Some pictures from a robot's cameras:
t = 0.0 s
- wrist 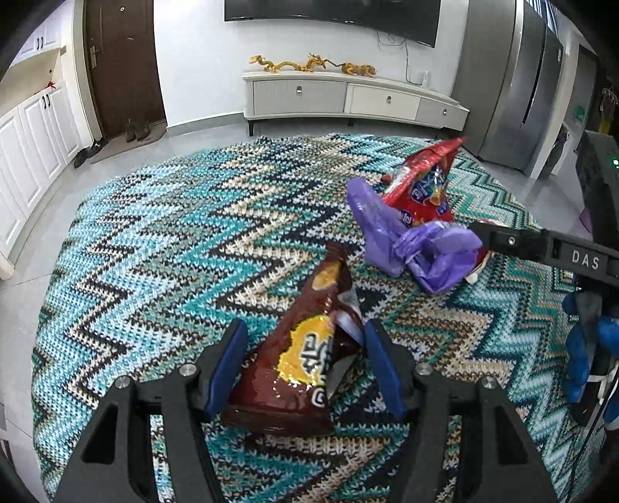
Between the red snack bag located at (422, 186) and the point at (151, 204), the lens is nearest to the red snack bag located at (422, 186).
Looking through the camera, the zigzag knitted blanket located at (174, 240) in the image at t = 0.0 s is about 162 mm away.
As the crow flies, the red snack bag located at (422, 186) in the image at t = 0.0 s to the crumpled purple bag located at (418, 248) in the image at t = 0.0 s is 50 mm.
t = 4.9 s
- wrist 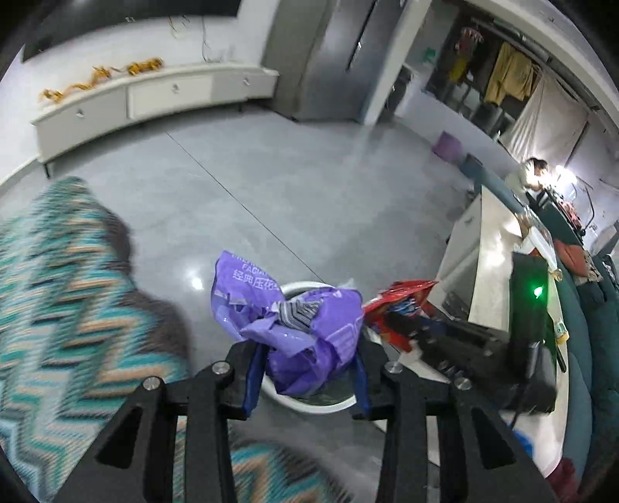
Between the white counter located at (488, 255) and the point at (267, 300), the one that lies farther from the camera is the white counter located at (488, 255).
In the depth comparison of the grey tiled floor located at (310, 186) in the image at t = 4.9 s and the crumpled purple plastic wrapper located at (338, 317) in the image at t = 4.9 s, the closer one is the crumpled purple plastic wrapper.
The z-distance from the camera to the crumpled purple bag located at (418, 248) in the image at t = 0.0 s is 125 mm.
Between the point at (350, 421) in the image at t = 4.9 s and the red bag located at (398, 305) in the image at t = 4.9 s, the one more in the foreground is the red bag located at (398, 305) in the image at t = 4.9 s.
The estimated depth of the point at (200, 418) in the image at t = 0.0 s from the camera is 61 mm.
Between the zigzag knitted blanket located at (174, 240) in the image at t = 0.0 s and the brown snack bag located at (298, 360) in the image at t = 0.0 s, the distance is 135 mm.
